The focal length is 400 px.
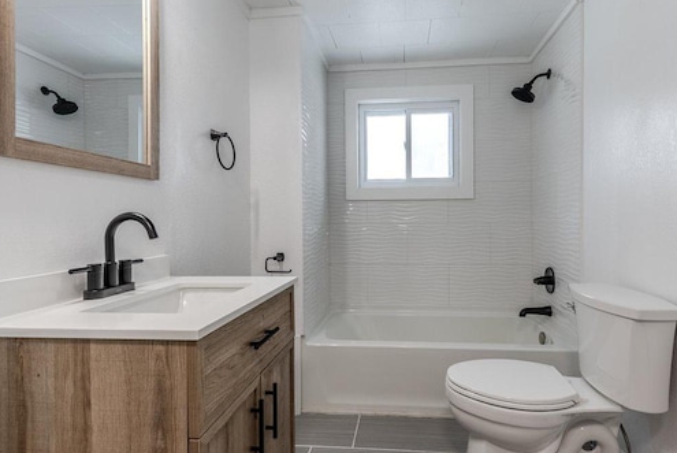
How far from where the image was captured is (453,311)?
3039 millimetres

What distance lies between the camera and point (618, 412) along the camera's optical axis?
4.66 feet

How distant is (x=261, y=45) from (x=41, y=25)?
1.47 metres

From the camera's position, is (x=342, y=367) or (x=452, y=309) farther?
(x=452, y=309)

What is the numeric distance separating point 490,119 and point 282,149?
64.9 inches

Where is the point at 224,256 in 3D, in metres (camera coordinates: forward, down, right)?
(2.10, 0.15, -0.57)

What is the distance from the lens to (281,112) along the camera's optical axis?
2.39 meters

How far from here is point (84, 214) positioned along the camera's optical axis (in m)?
1.22

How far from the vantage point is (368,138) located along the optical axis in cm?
328

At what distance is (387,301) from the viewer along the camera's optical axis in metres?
3.14

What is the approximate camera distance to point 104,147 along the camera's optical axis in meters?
1.30

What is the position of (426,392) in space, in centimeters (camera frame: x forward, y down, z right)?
(226, 94, 50)

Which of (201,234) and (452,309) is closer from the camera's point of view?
(201,234)

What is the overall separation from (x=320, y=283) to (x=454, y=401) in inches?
57.0

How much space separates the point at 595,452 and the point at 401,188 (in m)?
2.04

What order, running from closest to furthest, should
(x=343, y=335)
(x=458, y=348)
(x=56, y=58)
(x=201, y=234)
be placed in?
1. (x=56, y=58)
2. (x=201, y=234)
3. (x=458, y=348)
4. (x=343, y=335)

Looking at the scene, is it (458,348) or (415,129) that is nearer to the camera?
(458,348)

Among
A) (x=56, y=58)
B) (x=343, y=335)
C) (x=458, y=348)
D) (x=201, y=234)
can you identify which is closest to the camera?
(x=56, y=58)

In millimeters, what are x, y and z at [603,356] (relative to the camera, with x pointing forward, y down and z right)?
(1422, 483, 989)

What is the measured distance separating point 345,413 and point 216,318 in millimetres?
1736

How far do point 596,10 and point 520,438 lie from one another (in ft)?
6.54

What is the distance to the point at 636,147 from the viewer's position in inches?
61.0

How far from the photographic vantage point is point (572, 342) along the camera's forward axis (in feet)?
7.26
